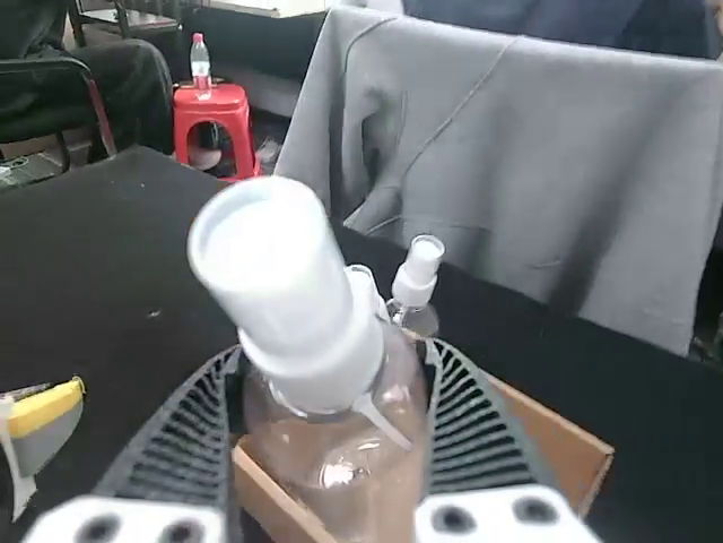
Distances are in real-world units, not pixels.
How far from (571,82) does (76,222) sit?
1.827 ft

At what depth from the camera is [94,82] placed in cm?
156.7

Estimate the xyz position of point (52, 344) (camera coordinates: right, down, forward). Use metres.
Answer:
(-0.241, 0.062, 0.410)

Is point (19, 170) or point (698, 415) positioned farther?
point (19, 170)

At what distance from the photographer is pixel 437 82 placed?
0.630 m

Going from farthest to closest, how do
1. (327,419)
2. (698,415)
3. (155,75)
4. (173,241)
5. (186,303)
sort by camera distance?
(155,75) → (173,241) → (186,303) → (698,415) → (327,419)

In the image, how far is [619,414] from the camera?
370 mm

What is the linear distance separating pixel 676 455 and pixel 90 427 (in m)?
0.395

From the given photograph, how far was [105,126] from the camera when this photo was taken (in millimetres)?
1662

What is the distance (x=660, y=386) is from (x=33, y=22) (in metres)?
1.724

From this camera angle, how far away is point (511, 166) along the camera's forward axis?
0.644 m

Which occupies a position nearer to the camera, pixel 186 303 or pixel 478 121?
pixel 186 303

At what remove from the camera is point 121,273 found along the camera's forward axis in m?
0.489

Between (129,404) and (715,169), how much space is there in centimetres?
62.0

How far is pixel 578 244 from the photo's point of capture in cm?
67.6

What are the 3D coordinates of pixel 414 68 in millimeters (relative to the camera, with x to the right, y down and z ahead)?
(72, -244, 637)

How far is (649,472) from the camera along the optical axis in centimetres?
33.2

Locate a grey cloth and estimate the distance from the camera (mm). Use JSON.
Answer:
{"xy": [531, 158], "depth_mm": 625}
